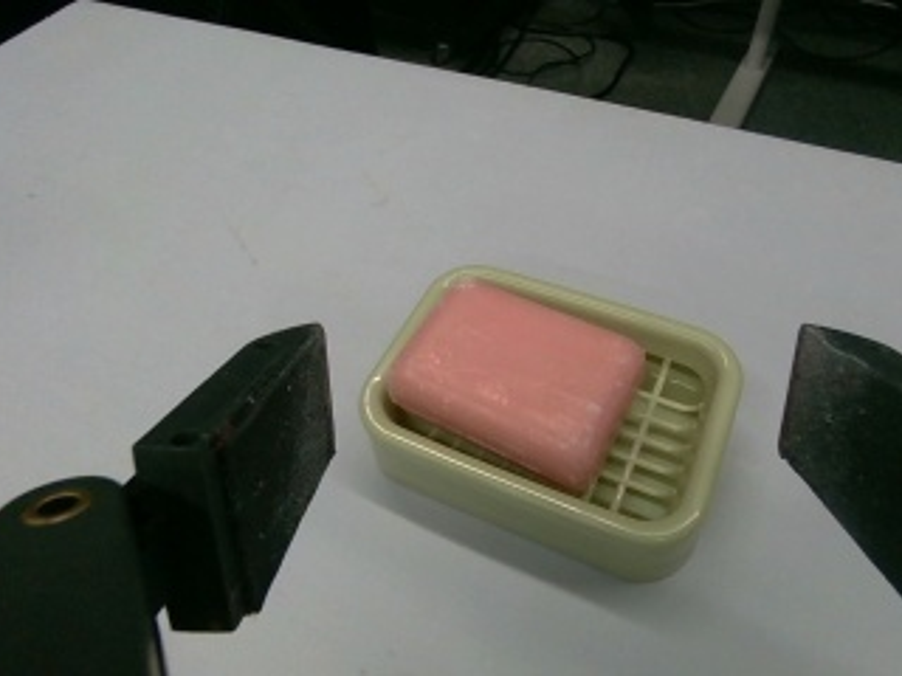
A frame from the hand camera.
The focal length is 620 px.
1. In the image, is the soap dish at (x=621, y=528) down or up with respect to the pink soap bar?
down
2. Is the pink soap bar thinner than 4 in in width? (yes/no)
yes
